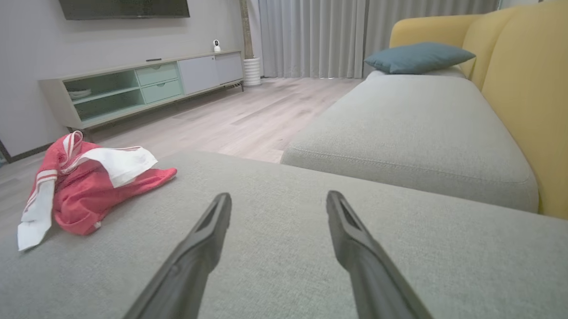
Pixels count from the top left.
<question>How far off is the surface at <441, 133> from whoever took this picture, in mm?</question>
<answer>Maybe 582 mm.</answer>
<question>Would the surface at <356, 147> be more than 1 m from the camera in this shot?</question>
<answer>Nope</answer>
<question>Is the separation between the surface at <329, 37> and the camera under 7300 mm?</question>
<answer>Yep</answer>
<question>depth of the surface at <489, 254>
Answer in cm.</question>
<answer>23.6 cm.</answer>
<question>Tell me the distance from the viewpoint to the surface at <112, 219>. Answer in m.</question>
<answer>Depth: 0.336 m.</answer>
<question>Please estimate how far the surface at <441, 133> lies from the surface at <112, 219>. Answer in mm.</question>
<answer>Around 699 mm.</answer>
